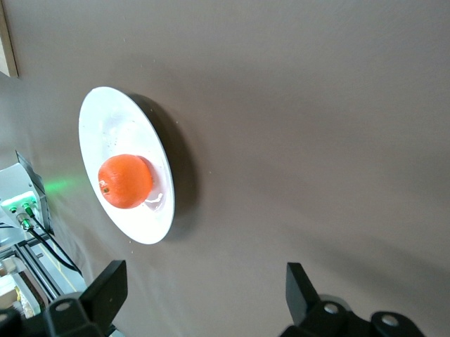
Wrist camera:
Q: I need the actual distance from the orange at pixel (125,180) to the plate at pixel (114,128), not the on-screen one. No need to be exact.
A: Roughly 4in in a straight line.
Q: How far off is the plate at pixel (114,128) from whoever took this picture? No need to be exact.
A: That's 15in.
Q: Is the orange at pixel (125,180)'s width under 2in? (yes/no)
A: no
